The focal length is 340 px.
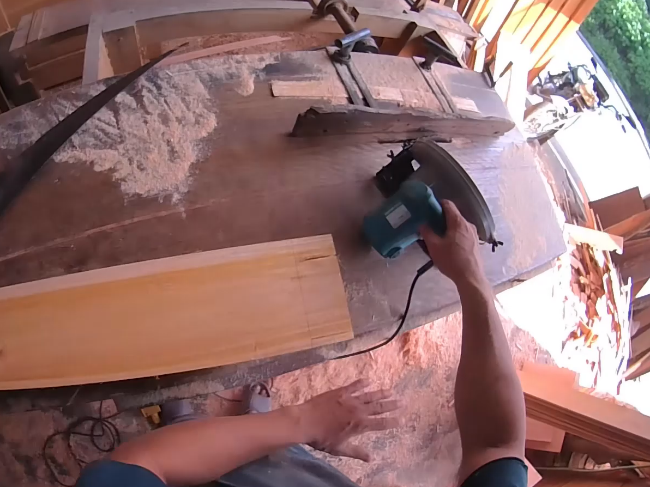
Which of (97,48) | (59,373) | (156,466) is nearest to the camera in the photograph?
(156,466)

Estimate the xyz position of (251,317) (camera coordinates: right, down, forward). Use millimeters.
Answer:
(-110, 111, 488)

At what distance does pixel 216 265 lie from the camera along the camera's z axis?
0.486 meters

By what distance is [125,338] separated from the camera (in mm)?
425

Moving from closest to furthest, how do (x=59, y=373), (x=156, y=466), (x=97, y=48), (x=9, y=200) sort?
(x=156, y=466) < (x=59, y=373) < (x=9, y=200) < (x=97, y=48)

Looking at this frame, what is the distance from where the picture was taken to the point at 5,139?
0.464m

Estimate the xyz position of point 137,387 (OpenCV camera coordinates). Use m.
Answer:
(-0.294, 0.230, 0.438)

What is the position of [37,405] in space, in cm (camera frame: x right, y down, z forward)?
(-48.9, 27.7, 36.9)

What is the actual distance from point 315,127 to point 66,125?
0.533 meters

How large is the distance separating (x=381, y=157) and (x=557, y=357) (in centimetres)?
243.3

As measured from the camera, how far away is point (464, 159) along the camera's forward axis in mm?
834

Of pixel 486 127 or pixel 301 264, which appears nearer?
pixel 301 264

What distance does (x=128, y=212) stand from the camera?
517mm

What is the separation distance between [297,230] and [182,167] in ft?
0.811

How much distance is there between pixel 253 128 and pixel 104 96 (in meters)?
0.349

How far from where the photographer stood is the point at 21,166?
466 millimetres

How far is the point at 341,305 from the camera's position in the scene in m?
0.550

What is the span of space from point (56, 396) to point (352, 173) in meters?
0.706

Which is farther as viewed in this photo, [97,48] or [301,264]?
[97,48]

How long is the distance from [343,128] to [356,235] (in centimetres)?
22.8

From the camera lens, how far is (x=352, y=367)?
4.570 ft

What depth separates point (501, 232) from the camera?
2.628 feet

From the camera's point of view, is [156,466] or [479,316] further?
[479,316]
